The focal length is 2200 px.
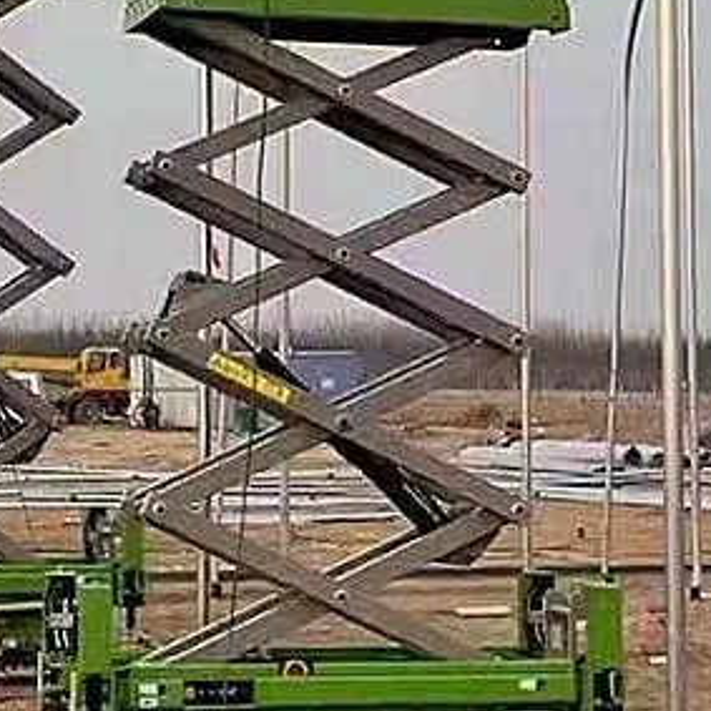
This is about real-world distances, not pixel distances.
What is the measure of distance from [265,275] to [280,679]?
5.64ft

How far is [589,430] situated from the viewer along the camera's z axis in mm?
52958

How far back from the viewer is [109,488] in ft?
115

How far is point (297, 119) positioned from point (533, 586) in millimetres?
2386

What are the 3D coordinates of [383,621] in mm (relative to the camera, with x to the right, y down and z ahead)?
(115, 1135, 9492)

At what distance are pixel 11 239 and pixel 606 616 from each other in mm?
6104

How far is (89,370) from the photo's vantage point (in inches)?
2084

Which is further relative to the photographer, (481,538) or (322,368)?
(322,368)

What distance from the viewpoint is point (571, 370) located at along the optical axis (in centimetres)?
2463

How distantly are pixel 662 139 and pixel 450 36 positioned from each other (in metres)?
3.48

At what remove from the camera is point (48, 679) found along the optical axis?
31.1 ft

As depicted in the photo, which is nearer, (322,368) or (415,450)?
(415,450)

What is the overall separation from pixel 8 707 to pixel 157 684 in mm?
3616

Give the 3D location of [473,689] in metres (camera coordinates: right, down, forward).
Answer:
(0.49, 1.39, 9.29)

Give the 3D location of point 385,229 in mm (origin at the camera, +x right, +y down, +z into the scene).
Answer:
(132, -551, 9658)

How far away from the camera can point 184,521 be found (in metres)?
9.26

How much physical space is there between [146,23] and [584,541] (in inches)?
727

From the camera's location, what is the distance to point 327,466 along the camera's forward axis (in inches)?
1573

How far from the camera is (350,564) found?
31.6ft

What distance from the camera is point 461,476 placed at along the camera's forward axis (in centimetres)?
968
